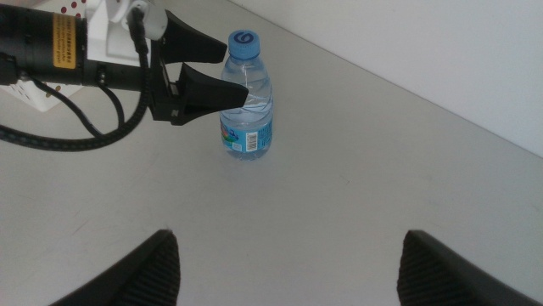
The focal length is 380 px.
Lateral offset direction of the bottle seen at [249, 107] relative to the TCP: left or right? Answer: left
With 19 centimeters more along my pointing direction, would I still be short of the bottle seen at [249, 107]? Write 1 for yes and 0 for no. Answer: 1
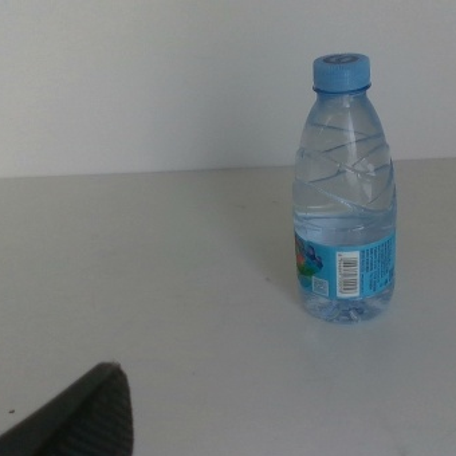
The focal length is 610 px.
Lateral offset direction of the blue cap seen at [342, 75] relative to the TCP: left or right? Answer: right
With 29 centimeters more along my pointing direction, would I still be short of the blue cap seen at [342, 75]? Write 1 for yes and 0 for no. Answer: 0
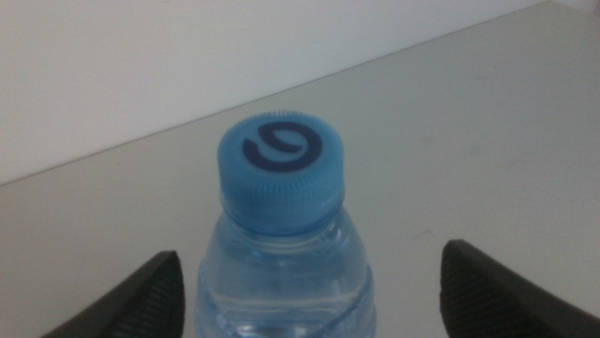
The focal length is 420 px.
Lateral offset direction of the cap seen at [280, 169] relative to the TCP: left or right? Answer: left
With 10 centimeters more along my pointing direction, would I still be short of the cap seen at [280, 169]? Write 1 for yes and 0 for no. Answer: 1
